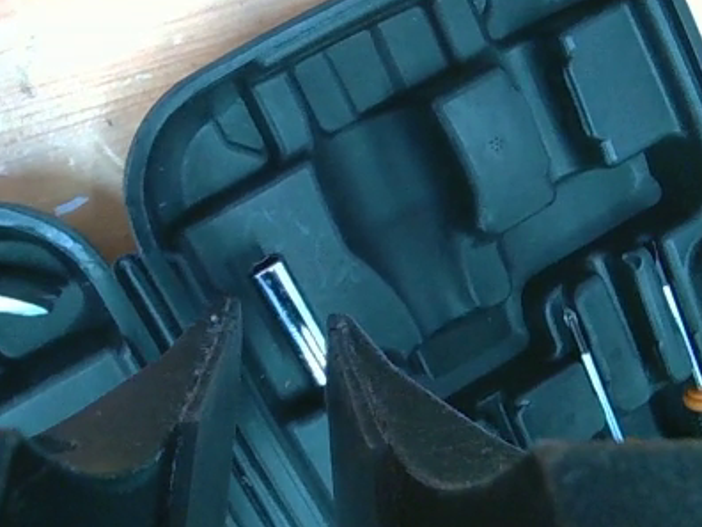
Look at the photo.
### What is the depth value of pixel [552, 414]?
around 19.8 centimeters

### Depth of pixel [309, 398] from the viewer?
around 17.6 centimeters

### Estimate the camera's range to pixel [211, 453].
around 10.0 centimeters

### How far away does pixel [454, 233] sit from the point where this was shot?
around 18.9 centimeters

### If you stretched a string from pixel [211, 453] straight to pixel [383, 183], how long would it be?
around 9.9 centimeters

